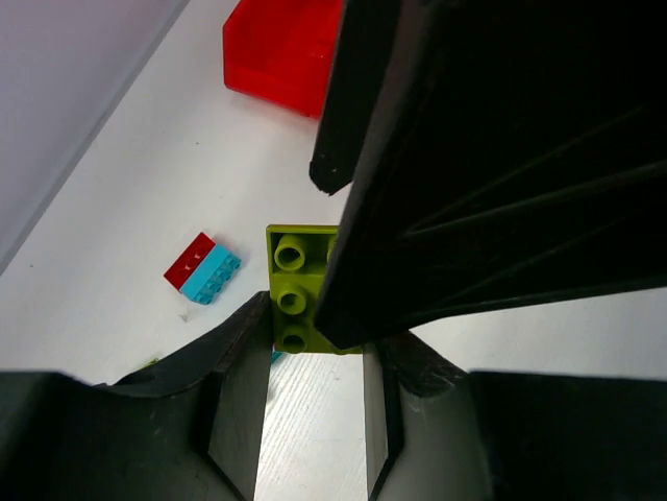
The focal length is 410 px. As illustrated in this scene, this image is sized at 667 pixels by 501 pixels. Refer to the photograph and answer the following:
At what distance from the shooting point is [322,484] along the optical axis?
1.219ft

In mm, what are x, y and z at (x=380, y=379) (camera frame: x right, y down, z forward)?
(10, 24, 78)

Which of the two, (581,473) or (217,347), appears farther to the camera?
(217,347)

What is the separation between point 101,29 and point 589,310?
0.656 metres

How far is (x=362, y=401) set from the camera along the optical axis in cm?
38.5

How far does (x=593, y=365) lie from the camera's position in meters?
0.356

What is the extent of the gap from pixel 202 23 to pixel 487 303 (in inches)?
24.25

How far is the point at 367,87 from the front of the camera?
0.449 ft

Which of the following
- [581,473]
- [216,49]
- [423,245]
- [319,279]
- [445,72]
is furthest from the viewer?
[216,49]

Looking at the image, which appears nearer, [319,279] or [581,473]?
[581,473]

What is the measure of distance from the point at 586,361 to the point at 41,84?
667mm

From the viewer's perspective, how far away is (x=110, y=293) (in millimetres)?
469

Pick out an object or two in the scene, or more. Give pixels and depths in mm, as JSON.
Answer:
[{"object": "lime green lego", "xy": [297, 292], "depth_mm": 127}]

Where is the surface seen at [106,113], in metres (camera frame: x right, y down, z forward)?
(-0.303, -0.196, 0.550)

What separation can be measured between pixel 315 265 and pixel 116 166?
1.592ft

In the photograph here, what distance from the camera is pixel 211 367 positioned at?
3.19 inches

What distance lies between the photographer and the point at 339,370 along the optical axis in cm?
39.6

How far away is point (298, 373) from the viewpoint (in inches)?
15.87
